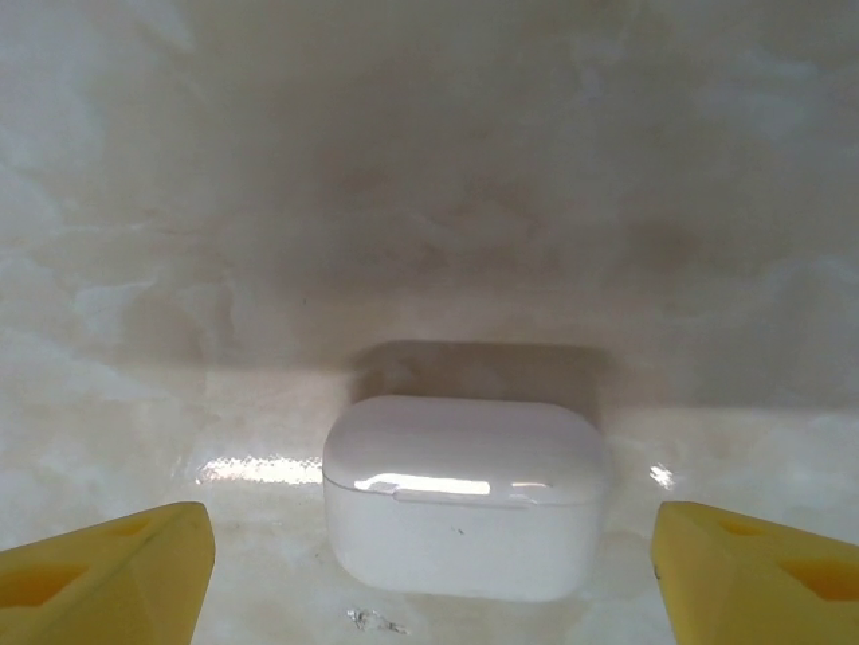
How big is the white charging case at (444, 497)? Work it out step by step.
Physical span ≈ 5.7 cm
Edge pixels: (326, 491), (603, 506)
Apparent span = sqrt((603 - 326)^2 + (506 - 491)^2) = 277 px
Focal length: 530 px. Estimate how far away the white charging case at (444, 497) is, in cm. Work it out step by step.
Distance from the camera = focal length * physical span / apparent span = 530 * 5.7 / 277 = 10.9 cm
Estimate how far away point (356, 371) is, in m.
0.120
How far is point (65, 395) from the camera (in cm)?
13.0
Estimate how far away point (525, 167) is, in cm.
10.5
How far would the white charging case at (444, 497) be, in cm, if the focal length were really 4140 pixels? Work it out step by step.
Distance from the camera = focal length * physical span / apparent span = 4140 * 5.7 / 277 = 85.2 cm
